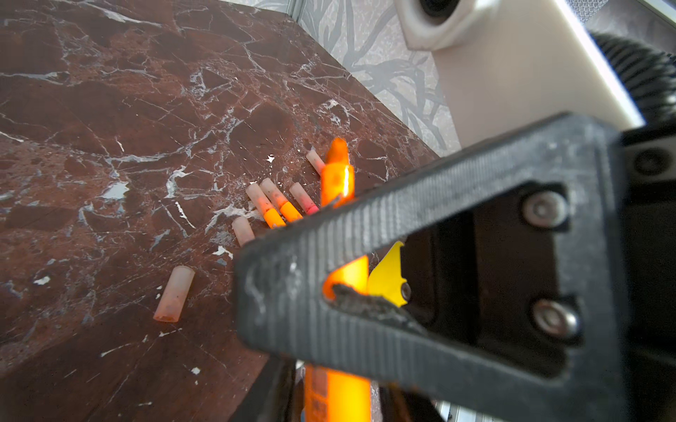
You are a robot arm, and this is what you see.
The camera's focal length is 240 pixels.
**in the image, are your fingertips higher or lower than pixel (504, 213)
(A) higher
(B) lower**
B

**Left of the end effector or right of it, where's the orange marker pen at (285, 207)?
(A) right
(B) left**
B

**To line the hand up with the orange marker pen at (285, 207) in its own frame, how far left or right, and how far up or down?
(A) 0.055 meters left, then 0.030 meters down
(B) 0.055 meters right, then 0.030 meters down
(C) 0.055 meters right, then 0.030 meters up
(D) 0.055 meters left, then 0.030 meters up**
A

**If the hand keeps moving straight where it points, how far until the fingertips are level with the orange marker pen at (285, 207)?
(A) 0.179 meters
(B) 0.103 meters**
A

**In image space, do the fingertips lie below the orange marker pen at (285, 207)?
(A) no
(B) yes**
B

